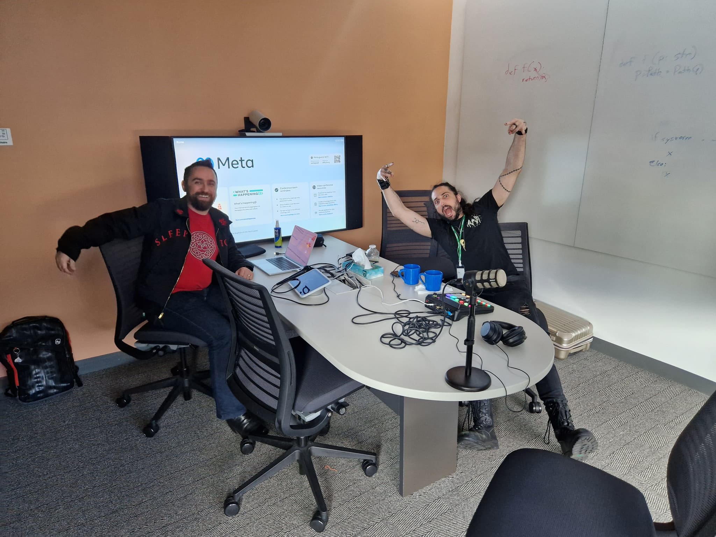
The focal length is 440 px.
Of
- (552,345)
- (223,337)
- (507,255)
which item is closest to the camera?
(552,345)

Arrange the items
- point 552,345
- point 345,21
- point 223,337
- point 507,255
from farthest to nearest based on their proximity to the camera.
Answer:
point 345,21
point 507,255
point 223,337
point 552,345

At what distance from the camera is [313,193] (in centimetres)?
325

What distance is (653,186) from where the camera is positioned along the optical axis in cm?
257

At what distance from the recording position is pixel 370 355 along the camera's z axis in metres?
1.50

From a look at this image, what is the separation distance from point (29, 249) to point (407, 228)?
2392 mm

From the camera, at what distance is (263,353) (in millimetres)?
1649

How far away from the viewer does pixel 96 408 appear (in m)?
2.50

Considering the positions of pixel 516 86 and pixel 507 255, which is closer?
pixel 507 255

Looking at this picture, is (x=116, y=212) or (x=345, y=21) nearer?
(x=116, y=212)

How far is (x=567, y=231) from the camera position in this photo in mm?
3105

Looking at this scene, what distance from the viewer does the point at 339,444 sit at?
86.2 inches

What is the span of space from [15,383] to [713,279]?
3.97 m

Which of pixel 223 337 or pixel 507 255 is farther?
pixel 507 255

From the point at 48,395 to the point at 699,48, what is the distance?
4078mm

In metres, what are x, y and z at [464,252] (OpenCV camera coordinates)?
(0.63, -0.09, 2.59)

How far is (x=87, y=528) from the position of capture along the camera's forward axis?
1727 millimetres

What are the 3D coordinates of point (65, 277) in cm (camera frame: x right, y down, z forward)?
(-180, 6, 269)

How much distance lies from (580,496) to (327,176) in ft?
8.59

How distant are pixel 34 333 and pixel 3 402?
434 millimetres

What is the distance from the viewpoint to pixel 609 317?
2.98 metres

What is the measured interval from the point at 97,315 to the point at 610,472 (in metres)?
3.05

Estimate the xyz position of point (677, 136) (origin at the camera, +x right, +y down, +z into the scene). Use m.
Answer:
(1.77, -0.73, 2.42)
